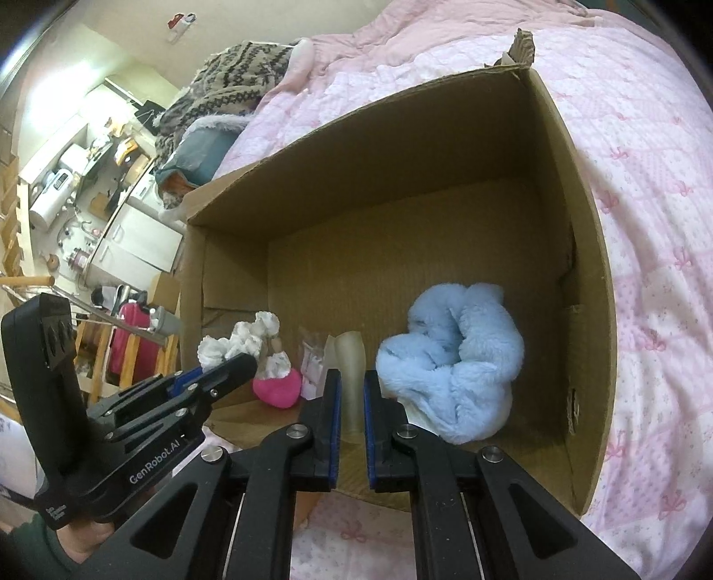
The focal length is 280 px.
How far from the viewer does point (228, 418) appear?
0.668 ft

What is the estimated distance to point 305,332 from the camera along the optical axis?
25.6 cm

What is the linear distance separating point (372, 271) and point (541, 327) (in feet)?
0.44

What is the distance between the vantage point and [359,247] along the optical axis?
0.747 ft

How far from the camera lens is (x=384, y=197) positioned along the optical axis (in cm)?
20.3

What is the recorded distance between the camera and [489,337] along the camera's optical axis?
12.0 cm

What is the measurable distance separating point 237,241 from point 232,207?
6.7cm

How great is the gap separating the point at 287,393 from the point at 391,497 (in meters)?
0.15

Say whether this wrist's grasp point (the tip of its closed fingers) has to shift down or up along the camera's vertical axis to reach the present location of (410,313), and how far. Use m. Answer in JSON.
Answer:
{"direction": "up", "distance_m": 0.034}

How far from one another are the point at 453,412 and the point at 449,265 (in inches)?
4.05

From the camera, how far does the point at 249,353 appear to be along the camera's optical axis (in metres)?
0.17

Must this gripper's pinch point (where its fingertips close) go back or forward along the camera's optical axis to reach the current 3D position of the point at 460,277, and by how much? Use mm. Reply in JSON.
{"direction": "forward", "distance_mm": 50}

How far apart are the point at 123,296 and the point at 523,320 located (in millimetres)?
2550

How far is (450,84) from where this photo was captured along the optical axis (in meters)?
0.08

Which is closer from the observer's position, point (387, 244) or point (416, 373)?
point (416, 373)

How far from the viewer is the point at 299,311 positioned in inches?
10.36

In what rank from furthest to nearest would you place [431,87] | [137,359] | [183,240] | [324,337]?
1. [183,240]
2. [137,359]
3. [324,337]
4. [431,87]

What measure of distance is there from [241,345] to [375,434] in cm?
12.7

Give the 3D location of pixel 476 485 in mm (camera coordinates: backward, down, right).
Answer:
(-61, 50, 35)

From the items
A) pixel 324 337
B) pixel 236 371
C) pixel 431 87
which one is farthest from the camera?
pixel 324 337

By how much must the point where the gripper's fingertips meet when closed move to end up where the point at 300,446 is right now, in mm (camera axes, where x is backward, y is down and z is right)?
(56, 4, -17)

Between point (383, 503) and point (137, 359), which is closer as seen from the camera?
point (383, 503)

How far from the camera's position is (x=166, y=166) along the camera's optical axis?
405mm

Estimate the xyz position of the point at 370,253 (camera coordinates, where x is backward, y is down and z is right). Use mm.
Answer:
(-221, -46, 13)

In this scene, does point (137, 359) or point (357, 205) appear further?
point (137, 359)

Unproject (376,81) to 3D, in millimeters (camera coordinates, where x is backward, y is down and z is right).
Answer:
(-511, -572, 55)

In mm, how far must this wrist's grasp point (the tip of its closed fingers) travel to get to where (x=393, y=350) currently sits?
44
